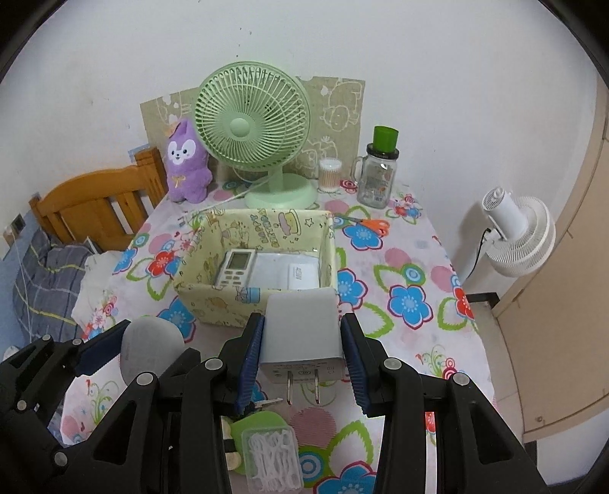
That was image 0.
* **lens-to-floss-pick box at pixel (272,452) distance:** 18.8 centimetres
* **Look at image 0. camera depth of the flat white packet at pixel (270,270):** 38.4 centimetres
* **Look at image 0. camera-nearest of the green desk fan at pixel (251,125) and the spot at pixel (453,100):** The green desk fan at pixel (251,125)
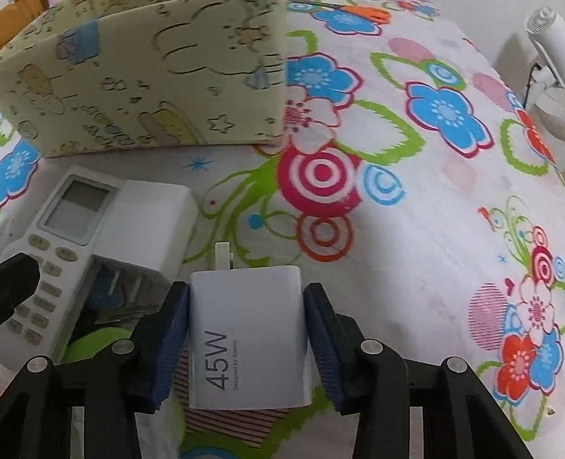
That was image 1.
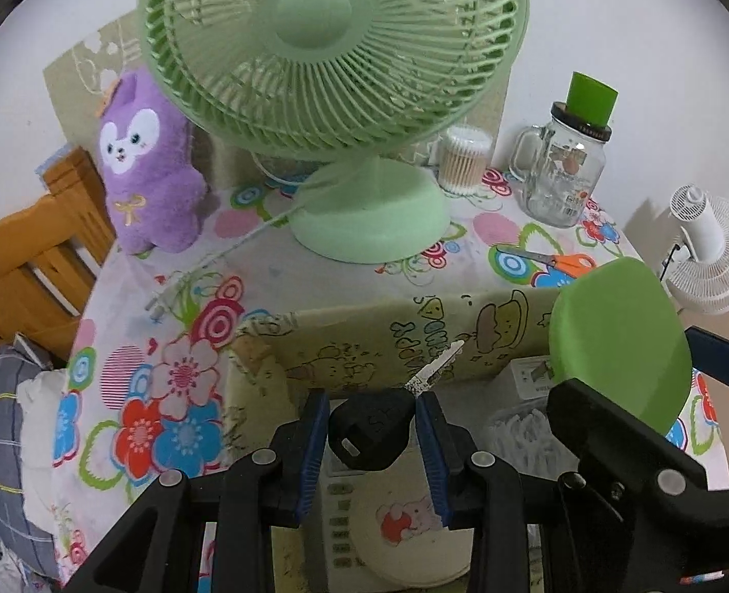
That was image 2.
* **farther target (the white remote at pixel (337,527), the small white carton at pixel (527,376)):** The small white carton
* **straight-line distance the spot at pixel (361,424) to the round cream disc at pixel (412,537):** 6.9 centimetres
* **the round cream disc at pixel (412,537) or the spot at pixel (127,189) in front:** The round cream disc at pixel (412,537)
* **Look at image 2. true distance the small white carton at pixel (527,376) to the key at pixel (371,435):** 10.8 centimetres
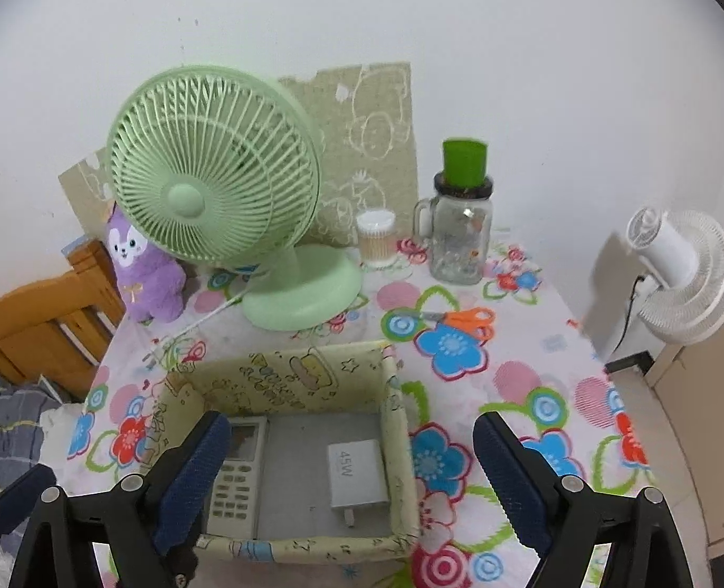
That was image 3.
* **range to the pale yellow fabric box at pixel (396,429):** 19.2 centimetres
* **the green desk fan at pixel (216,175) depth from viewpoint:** 22.2 centimetres
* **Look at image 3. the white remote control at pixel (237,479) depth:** 23.4 centimetres
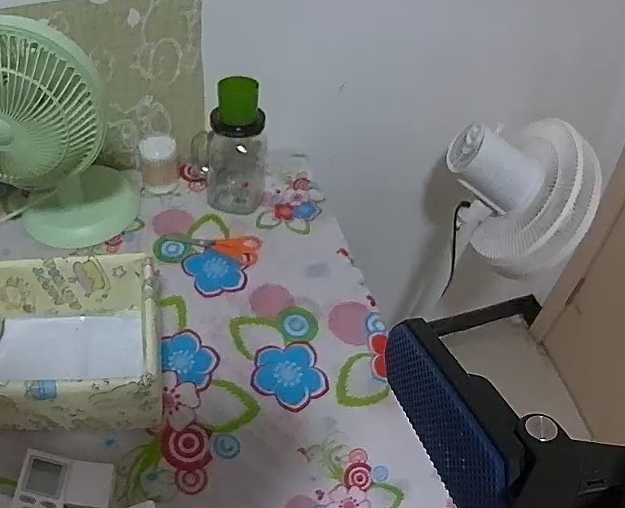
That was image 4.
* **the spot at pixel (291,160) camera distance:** 79.2 centimetres
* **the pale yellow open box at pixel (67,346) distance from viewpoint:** 47.7 centimetres
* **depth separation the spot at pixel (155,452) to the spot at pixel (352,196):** 51.2 centimetres
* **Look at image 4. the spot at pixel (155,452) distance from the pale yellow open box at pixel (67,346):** 15.7 centimetres
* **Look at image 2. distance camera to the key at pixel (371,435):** 10.8 centimetres
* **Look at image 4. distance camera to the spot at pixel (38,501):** 33.7 centimetres
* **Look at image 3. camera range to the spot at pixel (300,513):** 22.7 centimetres
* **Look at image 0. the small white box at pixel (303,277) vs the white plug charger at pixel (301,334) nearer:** The white plug charger
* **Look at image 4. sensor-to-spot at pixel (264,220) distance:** 68.0 centimetres
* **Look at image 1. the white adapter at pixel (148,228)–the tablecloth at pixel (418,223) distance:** 14.1 centimetres
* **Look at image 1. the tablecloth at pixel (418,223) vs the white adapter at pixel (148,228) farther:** The tablecloth
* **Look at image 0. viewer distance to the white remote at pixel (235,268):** 36.4 centimetres
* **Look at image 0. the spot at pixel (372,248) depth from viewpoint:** 43.3 centimetres
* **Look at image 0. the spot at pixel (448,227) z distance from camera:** 73.8 centimetres
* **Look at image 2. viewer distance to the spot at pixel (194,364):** 22.8 centimetres
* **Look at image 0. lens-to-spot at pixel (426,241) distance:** 45.0 centimetres
